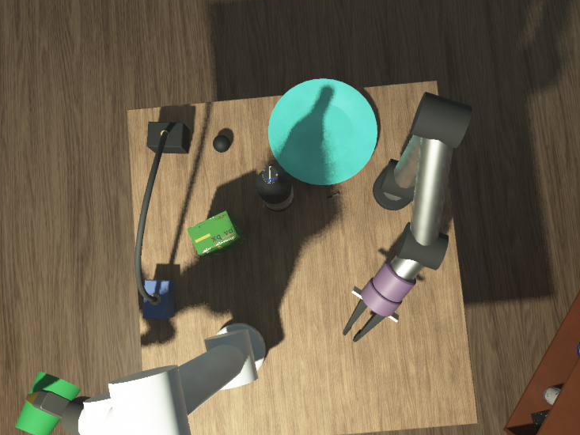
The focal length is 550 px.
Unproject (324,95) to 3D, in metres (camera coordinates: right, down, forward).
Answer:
(0.086, -0.303, 1.359)

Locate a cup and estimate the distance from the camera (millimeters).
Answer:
[38,417], 1021 millimeters

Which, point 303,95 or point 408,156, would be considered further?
point 303,95

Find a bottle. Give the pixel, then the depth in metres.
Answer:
(275, 188), 1.114 metres

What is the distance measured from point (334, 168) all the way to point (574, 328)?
1.331 metres

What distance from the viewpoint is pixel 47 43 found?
2273mm

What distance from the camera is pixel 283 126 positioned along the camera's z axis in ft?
4.440

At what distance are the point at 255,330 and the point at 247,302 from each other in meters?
0.072

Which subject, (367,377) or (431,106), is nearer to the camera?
(431,106)

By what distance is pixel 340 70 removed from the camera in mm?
2219

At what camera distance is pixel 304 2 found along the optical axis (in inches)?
88.74

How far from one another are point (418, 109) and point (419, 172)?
114mm

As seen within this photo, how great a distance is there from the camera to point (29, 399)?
987mm

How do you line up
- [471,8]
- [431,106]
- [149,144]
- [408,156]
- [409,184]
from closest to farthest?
[431,106] < [408,156] < [409,184] < [149,144] < [471,8]

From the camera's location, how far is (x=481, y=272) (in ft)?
6.943

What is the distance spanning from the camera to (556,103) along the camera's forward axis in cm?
217.5

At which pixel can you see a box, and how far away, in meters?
(216, 234), 1.178 meters

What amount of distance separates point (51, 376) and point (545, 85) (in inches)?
80.40

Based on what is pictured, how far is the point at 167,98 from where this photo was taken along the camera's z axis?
2231 millimetres

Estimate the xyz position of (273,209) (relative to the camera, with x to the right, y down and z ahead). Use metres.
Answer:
(-0.039, -0.020, 1.294)

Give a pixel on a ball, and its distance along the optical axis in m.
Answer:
(221, 143), 1.321 m
